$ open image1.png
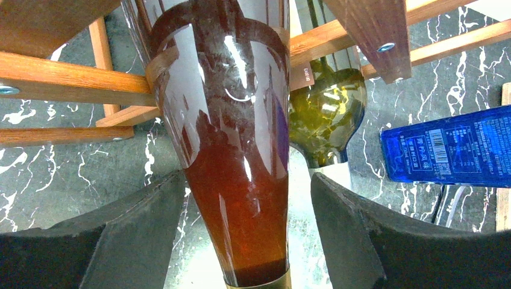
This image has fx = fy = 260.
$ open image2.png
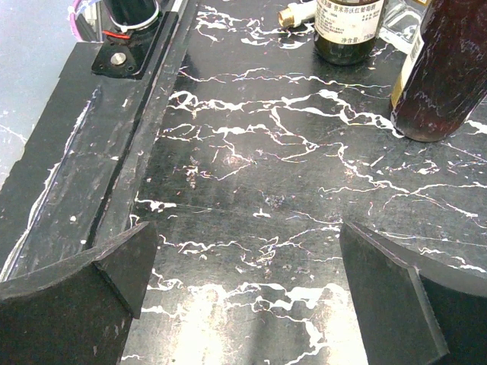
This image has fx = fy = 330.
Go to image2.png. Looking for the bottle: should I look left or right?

right

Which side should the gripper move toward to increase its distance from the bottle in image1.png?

left

